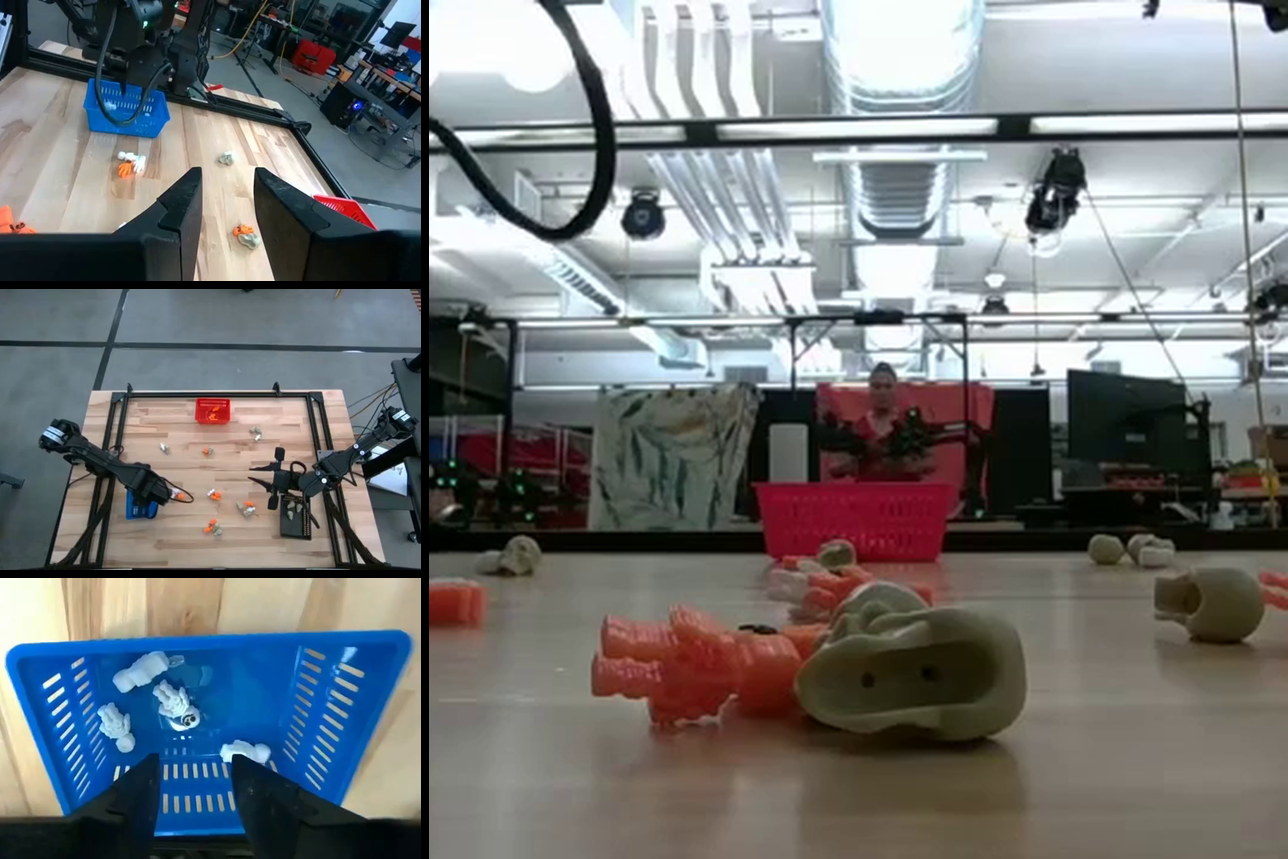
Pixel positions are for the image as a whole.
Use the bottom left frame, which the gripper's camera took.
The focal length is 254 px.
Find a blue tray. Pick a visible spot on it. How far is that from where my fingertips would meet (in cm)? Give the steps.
Where the fingertips would meet: pixel (197, 765), depth ≈ 11.0 cm
Blue tray: pixel (311, 696), depth ≈ 14.3 cm
Forward = object depth − fingertip depth = 14.3 − 11.0 = 3.3 cm
Right of the fingertips ≈ 6.9 cm
Down from the fingertips ≈ -3.3 cm
Total distance = √(forward² + right² + down²) = √(3.3² + 6.9² + (-3.3)²) = 8.3 cm
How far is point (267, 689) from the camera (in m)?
0.16
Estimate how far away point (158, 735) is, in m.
0.18
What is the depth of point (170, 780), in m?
0.17
